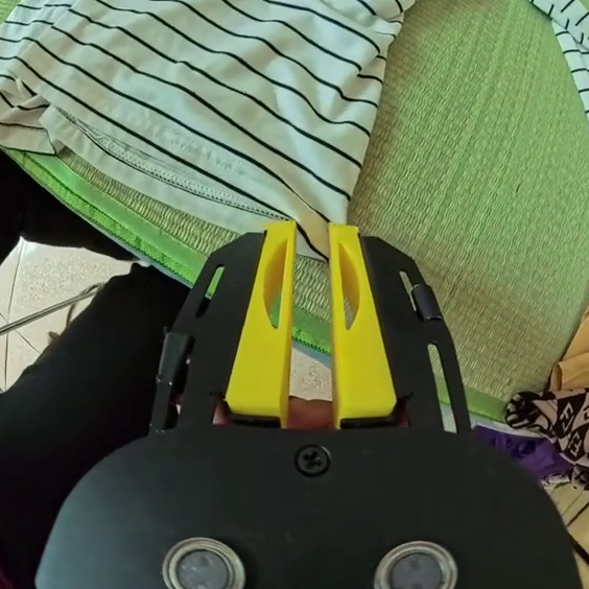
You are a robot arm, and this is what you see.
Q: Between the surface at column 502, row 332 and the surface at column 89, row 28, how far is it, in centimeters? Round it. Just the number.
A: 45
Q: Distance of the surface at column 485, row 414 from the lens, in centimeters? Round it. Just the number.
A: 23
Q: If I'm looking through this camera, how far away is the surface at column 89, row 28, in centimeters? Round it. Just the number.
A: 15
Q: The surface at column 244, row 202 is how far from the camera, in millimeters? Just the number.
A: 182
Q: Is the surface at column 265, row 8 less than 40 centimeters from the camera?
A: Yes
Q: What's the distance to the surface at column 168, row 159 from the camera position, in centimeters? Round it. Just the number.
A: 18
